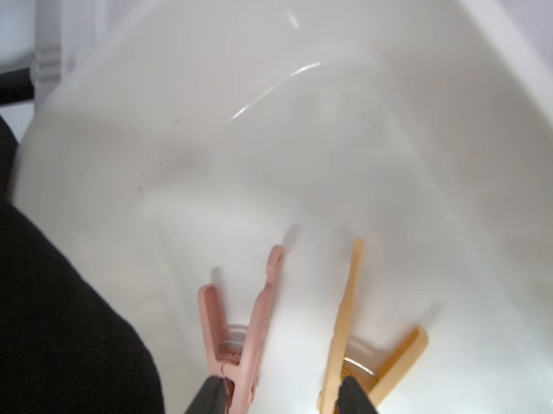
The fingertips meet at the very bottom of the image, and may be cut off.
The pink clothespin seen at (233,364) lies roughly 0.056 meters from the fingertips.
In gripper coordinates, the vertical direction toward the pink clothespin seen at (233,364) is down.
